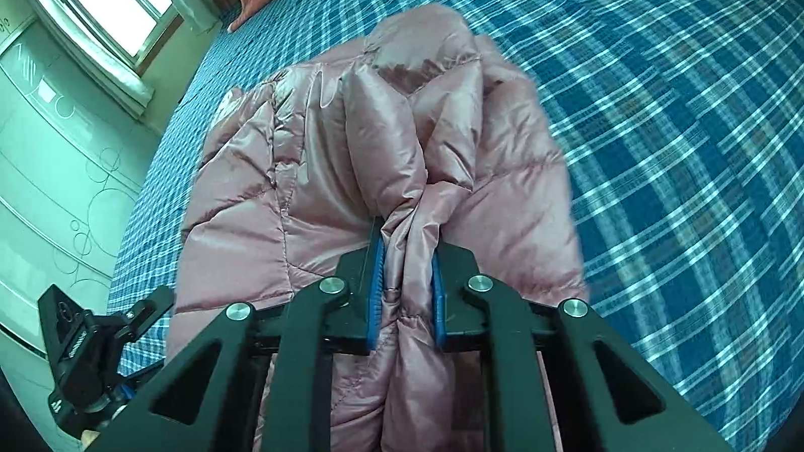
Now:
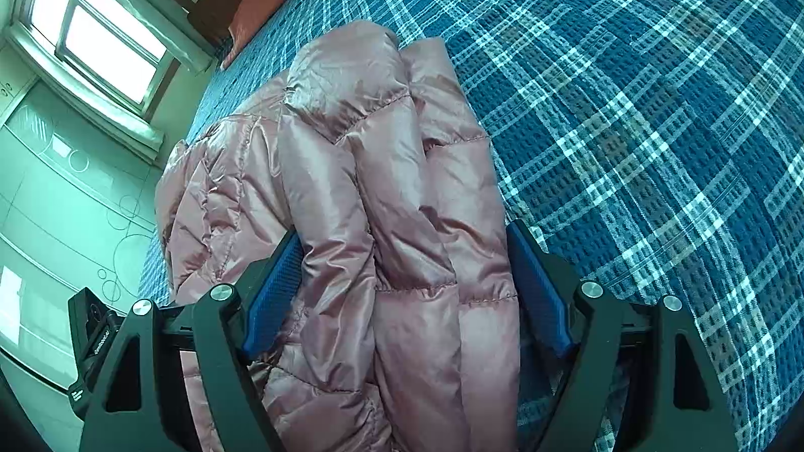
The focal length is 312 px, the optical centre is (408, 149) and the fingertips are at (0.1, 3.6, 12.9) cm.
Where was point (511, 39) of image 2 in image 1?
[563, 38]
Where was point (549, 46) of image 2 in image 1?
[589, 47]
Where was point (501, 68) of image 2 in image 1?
[557, 57]
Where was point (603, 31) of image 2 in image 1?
[624, 44]
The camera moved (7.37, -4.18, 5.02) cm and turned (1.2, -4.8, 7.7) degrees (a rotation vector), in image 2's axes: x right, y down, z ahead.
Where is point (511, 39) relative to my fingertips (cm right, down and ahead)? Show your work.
Same point in image 1: (563, 38)
Lens distortion: too large to triangulate
Depth by eye ≈ 16.2 cm
Right of the camera ≈ 5.9 cm
Down from the camera ≈ -6.2 cm
From the fingertips = (right, down, depth) - fingertips = (5.9, -6.2, 16.2) - (0.1, 3.6, 12.9) = (5.8, -9.8, 3.3) cm
Between the fingers? no
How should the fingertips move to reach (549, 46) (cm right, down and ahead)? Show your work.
Same point in image 1: (589, 47)
Lens distortion: too large to triangulate
Depth by eye ≈ 14.3 cm
Right of the camera ≈ 7.3 cm
Down from the camera ≈ -5.3 cm
From the fingertips = (right, down, depth) - fingertips = (7.3, -5.3, 14.3) - (0.1, 3.6, 12.9) = (7.2, -8.9, 1.4) cm
Between the fingers? no
